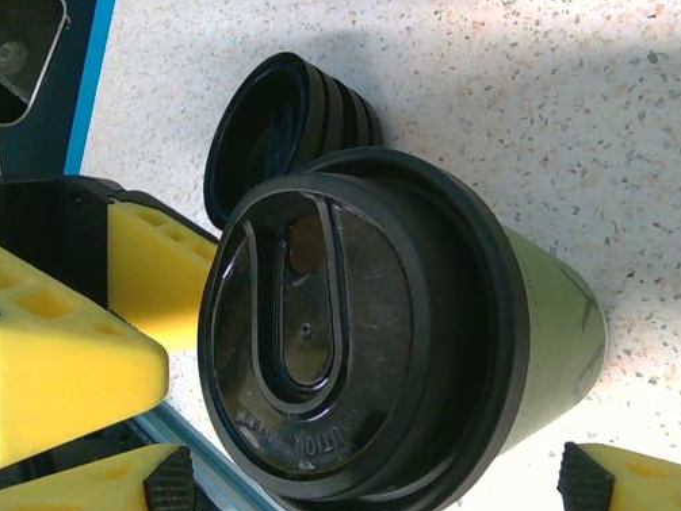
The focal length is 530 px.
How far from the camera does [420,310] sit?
101mm

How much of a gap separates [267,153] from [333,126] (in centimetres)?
5.8

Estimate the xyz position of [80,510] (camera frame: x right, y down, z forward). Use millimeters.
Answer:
(-34, 33, 69)

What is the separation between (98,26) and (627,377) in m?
0.621

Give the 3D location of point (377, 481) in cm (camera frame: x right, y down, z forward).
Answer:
(0.7, 4.5, 10.4)

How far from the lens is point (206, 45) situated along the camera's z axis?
41.4cm

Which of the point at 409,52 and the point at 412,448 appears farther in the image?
the point at 409,52

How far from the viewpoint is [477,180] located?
0.772ft

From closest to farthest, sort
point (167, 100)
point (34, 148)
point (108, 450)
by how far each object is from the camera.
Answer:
point (108, 450) < point (167, 100) < point (34, 148)

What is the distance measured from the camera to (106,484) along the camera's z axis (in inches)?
2.96

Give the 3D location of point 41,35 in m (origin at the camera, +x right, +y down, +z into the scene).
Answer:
(-0.087, -0.064, 0.161)

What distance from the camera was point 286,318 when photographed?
127 millimetres

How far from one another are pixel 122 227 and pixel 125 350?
0.076 meters

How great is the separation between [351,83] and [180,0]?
23.7cm

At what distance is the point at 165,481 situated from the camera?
0.083m

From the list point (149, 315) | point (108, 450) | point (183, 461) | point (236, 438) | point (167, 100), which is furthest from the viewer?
point (167, 100)

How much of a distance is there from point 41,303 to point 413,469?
89mm

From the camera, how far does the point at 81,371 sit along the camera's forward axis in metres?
0.114

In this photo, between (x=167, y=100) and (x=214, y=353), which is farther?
(x=167, y=100)

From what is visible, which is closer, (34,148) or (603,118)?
(603,118)

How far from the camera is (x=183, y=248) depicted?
0.586ft

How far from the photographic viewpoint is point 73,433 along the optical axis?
116 mm

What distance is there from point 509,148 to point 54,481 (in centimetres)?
20.4
